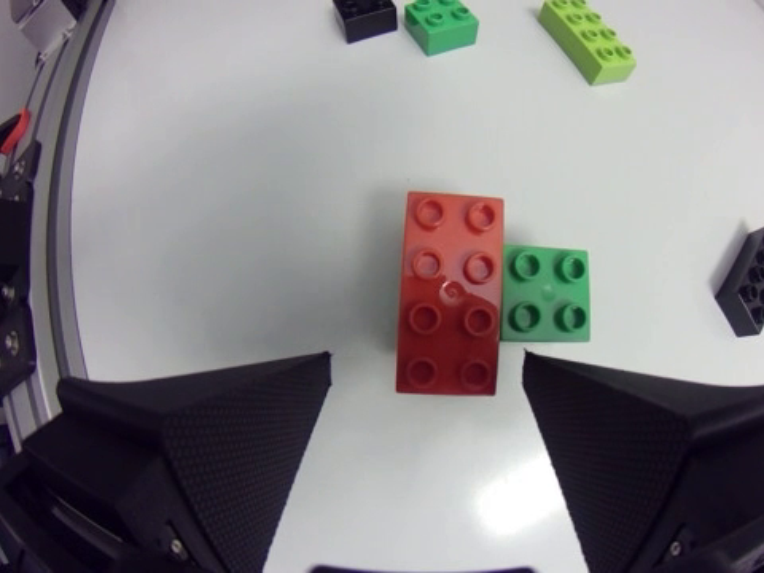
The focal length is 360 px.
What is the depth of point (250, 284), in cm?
14.8
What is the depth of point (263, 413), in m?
0.070
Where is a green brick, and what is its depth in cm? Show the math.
Location: (549, 293)
Opposite edges: (545, 247), (545, 341)
Size in pixels = 341 − 247 = 94 px
Actual size ≈ 3.1 cm
Distance from the camera = focal length × actual size ÷ size in pixels = 360 × 3.1 ÷ 94 = 11.9 cm
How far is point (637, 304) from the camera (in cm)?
15.3
